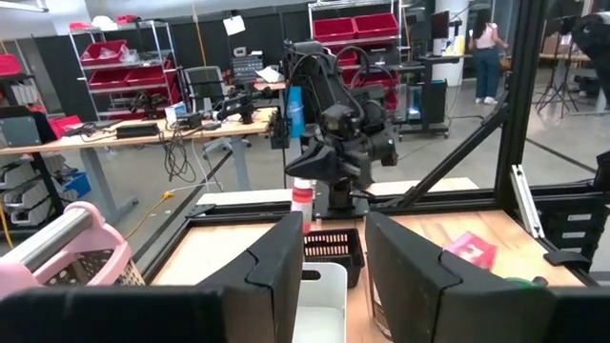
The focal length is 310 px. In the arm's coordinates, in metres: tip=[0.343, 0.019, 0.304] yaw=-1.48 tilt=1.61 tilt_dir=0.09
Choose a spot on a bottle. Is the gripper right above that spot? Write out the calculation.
Bottle: pixel (301, 197)
Going straight down, the gripper lands: below the picture
Gap right in the picture ≈ -0.035 m
Gap up in the picture ≈ 0.396 m
Picture right, in the arm's axes = (cos(yaw), sin(yaw)) = (cos(-1.48), sin(-1.48)) = (0.091, -0.996)
Picture up, in the arm's axes = (-sin(yaw), cos(yaw)) = (0.996, 0.091)
Move = gap right · picture right + gap up · picture up = -0.035 · (0.091, -0.996) + 0.396 · (0.996, 0.091) = (0.391, 0.071) m
Target = tip + move = (0.343, 0.019) + (0.391, 0.071) = (0.734, 0.090) m
Distance to move = √(0.391² + 0.071²) = 0.397 m
Lined up (within 0.02 m)? 0.397 ≥ 0.02, so no
